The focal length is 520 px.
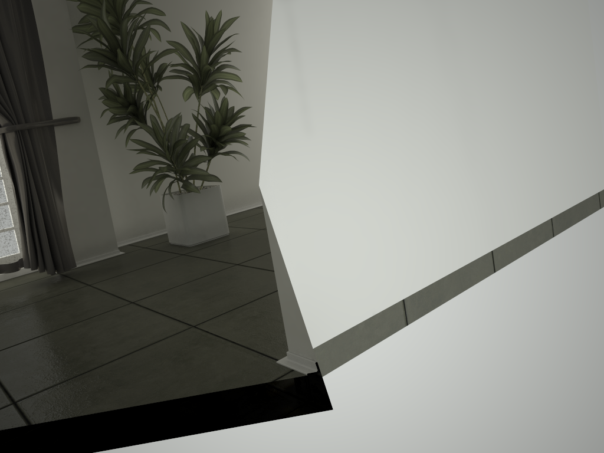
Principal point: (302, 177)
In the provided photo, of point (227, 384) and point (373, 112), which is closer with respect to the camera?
point (227, 384)

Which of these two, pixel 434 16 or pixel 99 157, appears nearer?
pixel 434 16

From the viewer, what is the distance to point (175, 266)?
9.79ft

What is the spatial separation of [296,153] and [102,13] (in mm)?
2288

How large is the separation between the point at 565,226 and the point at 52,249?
9.54 feet

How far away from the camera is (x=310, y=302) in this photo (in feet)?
5.23

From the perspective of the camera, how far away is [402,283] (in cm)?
188

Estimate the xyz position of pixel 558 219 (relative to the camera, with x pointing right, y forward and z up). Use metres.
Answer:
(1.33, 2.69, -0.22)

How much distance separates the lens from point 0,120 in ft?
9.62

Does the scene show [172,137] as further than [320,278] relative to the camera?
Yes

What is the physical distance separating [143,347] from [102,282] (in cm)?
117

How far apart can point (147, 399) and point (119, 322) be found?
78 centimetres

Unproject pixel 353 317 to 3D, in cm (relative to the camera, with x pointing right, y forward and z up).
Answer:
(17, 171, -46)

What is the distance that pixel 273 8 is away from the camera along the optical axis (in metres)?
1.54

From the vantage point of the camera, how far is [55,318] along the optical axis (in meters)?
2.36

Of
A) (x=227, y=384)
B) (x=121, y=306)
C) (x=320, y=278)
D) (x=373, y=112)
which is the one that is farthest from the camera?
(x=121, y=306)

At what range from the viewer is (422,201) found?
196 centimetres

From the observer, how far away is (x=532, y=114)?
8.34 feet

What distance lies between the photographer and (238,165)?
183 inches

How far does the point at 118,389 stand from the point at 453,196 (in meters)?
1.39

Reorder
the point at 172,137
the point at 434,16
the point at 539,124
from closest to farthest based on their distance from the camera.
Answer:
the point at 434,16 < the point at 539,124 < the point at 172,137

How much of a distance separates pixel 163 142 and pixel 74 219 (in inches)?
33.5

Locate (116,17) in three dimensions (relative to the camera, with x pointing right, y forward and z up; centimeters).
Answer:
(-126, 353, 108)
